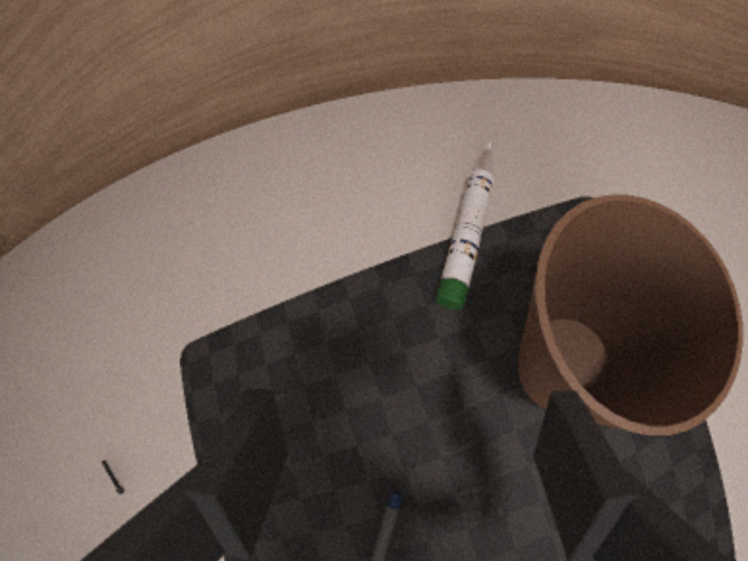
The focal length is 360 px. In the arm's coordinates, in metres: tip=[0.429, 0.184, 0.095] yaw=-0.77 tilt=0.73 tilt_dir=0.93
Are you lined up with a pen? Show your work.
Pen: at (379, 550)
Spot straight below the gripper: (434, 430)
Offset right in the picture ~ -0.031 m
Offset up in the picture ~ -0.074 m
Picture right, in the arm's axes = (cos(yaw), sin(yaw)) = (cos(-0.77), sin(-0.77)) = (0.718, -0.696)
Picture up, in the arm's axes = (-sin(yaw), cos(yaw)) = (0.696, 0.718)
Move = offset right * picture right + offset up * picture up = -0.031 * (0.718, -0.696) + (-0.074) * (0.696, 0.718) = (-0.074, -0.032) m
New position = tip + move = (0.429, 0.184) + (-0.074, -0.032) = (0.355, 0.152) m
Distance to move = sqrt((-0.074)**2 + (-0.032)**2) = 0.081 m
Lined up (within 0.02 m)? 0.081 >= 0.02, so no
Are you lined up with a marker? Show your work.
Marker: at (466, 235)
Spot straight below the gripper: (434, 430)
Offset right in the picture ~ 0.024 m
Offset up in the picture ~ 0.121 m
Picture right, in the arm's axes = (cos(yaw), sin(yaw)) = (cos(-0.77), sin(-0.77)) = (0.718, -0.696)
Picture up, in the arm's axes = (-sin(yaw), cos(yaw)) = (0.696, 0.718)
Move = offset right * picture right + offset up * picture up = 0.024 * (0.718, -0.696) + 0.121 * (0.696, 0.718) = (0.101, 0.070) m
New position = tip + move = (0.429, 0.184) + (0.101, 0.070) = (0.530, 0.254) m
Distance to move = sqrt(0.101**2 + 0.070**2) = 0.123 m
Lined up (within 0.02 m)? 0.123 >= 0.02, so no
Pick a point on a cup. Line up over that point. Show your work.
Cup: at (632, 318)
Spot straight below the gripper: (434, 430)
Offset right in the picture ~ 0.113 m
Offset up in the picture ~ 0.054 m
Picture right, in the arm's axes = (cos(yaw), sin(yaw)) = (cos(-0.77), sin(-0.77)) = (0.718, -0.696)
Picture up, in the arm's axes = (-sin(yaw), cos(yaw)) = (0.696, 0.718)
Move = offset right * picture right + offset up * picture up = 0.113 * (0.718, -0.696) + 0.054 * (0.696, 0.718) = (0.119, -0.040) m
New position = tip + move = (0.429, 0.184) + (0.119, -0.040) = (0.548, 0.144) m
Distance to move = sqrt(0.119**2 + (-0.040)**2) = 0.126 m
Lined up before moving (within 0.02 m)? 0.126 >= 0.02, so no
